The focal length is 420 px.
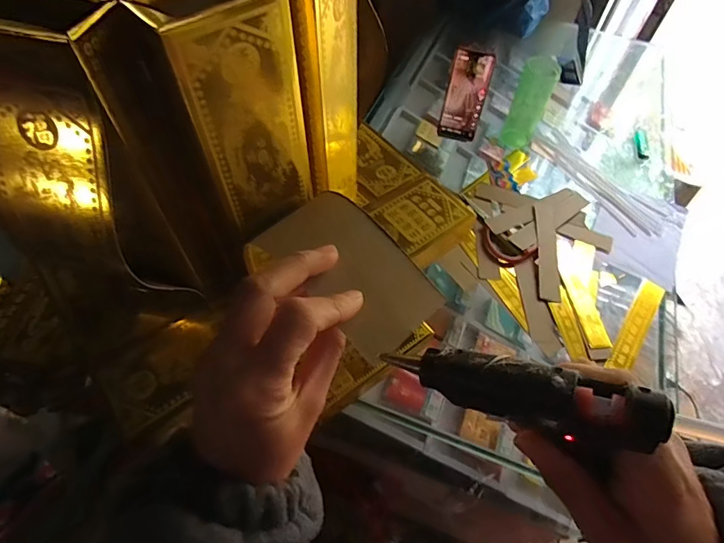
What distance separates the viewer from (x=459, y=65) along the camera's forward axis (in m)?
0.768

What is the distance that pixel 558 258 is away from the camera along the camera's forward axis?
2.254ft

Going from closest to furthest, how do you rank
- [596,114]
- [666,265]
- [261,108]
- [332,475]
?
[261,108] < [666,265] < [332,475] < [596,114]

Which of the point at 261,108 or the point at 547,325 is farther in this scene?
the point at 547,325

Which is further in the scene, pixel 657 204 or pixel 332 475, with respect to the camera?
pixel 332 475

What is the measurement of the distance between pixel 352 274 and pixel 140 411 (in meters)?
0.167

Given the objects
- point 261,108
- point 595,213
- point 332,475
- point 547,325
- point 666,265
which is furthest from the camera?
point 332,475

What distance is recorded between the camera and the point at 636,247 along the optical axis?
72.3 cm

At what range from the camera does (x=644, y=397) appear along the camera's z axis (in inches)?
6.24

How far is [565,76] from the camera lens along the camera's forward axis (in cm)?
98.2

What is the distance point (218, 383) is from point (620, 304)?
92.1cm

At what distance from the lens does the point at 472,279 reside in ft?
2.180

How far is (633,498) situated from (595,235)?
2.062ft

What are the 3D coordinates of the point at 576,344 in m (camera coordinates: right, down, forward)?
(0.314, 0.107, 0.607)

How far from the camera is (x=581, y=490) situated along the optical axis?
195mm

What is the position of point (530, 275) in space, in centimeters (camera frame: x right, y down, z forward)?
(26.9, 0.7, 66.7)

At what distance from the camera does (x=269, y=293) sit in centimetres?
20.6

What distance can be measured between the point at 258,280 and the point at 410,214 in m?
0.208

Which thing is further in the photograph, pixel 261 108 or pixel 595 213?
pixel 595 213

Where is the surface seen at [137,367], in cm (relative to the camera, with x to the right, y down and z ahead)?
(-15.3, 6.6, 29.4)

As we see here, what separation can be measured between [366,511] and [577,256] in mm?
672

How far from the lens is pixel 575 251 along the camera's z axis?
0.697 metres

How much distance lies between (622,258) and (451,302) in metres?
0.295
